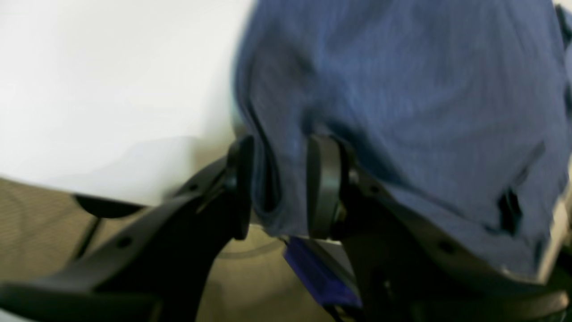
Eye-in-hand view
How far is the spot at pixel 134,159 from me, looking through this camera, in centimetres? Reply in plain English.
The spot at pixel 134,159 appears at a camera distance of 13.2 cm.
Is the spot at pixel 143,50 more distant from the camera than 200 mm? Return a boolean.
false
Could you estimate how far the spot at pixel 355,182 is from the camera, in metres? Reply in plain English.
From the lens, the spot at pixel 355,182 is about 0.086 m away.
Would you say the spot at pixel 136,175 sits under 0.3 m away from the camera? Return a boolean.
true
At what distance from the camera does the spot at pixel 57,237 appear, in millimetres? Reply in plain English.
From the viewpoint of this photo, the spot at pixel 57,237 is 695 mm away.
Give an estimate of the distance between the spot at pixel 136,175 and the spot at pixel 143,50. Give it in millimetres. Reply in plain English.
Going straight from the spot at pixel 136,175 to the spot at pixel 143,50 covers 66 mm.
